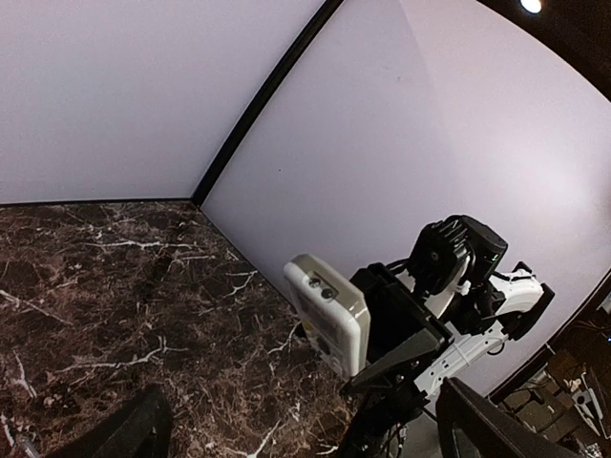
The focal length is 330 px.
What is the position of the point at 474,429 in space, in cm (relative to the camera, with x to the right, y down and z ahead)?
(4.6, 5.2, 6.6)

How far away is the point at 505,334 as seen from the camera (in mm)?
488

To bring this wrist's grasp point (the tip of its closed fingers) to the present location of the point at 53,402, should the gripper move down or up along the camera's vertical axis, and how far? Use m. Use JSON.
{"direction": "down", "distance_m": 0.156}

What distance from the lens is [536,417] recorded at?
2.839 metres

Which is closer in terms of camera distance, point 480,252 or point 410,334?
point 410,334

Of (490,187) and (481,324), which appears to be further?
(490,187)

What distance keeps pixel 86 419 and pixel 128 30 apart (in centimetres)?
61.0

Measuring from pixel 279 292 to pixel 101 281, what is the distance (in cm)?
49.0

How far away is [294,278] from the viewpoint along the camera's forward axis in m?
0.152

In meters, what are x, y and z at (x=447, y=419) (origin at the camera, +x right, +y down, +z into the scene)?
(0.046, 0.058, 0.082)

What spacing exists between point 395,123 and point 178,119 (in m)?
0.527

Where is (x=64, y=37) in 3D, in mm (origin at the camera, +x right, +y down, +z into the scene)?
(-374, -309, 368)

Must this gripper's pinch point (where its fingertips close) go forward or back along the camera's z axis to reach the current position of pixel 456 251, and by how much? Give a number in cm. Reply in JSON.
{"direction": "forward", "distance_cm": 10.6}

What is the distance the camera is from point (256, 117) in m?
0.907

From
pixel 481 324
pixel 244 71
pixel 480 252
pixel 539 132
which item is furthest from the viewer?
pixel 244 71

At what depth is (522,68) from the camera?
597 millimetres

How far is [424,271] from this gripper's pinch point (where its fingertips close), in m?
0.166

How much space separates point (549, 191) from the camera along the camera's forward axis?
0.602 meters

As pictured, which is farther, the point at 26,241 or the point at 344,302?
the point at 26,241

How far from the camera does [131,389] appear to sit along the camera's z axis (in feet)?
1.237

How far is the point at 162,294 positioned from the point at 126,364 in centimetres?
18.1

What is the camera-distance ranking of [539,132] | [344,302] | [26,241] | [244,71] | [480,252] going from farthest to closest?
[244,71], [539,132], [26,241], [480,252], [344,302]

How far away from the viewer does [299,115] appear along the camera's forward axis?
856 mm

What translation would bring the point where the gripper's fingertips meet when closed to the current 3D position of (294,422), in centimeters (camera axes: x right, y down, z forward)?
(-0.8, 28.2, 41.4)

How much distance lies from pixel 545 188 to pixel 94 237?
981 mm

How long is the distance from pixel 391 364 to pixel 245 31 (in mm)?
754

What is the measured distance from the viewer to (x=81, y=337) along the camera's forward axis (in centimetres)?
38.5
